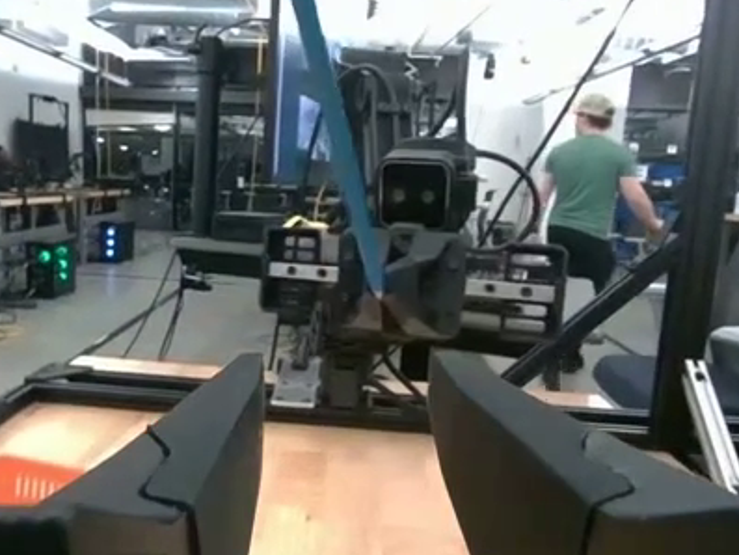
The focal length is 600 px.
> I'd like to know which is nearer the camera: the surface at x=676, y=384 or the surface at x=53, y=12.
surface at x=676, y=384
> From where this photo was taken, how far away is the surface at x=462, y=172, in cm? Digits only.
40.4
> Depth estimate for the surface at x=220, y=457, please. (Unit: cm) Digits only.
6.7
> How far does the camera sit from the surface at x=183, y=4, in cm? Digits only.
529.7
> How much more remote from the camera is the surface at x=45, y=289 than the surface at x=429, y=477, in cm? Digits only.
417.8
